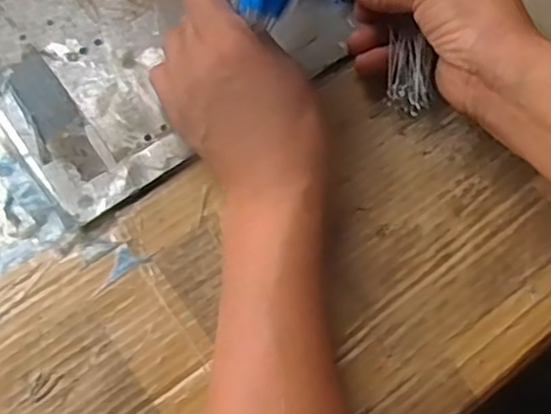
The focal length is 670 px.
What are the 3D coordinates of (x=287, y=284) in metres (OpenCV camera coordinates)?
(0.006, 0.039, 0.338)

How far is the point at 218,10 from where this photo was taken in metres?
0.368

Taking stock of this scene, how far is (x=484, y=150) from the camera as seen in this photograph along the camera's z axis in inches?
16.87

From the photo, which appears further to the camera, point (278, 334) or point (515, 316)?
point (515, 316)

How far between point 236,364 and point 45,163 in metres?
0.185

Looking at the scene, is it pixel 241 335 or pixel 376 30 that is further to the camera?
pixel 376 30

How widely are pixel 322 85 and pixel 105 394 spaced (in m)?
0.233

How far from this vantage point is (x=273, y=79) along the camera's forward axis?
1.153 ft

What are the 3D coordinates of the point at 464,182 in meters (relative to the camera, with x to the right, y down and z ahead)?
(0.119, -0.015, 0.421)

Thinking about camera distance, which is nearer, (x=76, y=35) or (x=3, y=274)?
(x=3, y=274)

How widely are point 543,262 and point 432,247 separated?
6.7 cm

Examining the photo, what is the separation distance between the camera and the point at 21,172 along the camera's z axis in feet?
1.388

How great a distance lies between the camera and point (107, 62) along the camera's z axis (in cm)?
44.5

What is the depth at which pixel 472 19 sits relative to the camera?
356mm

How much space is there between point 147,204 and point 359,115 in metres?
0.149

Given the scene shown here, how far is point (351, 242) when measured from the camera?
1.307ft

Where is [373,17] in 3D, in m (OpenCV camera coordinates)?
(0.063, -0.123, 0.426)

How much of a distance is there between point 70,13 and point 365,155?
0.750 ft

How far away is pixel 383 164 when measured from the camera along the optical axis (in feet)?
1.394

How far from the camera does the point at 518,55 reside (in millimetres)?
348

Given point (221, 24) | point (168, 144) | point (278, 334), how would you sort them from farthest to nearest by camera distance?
point (168, 144), point (221, 24), point (278, 334)

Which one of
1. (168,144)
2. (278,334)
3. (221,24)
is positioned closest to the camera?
(278,334)

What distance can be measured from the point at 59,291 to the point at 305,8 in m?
0.247
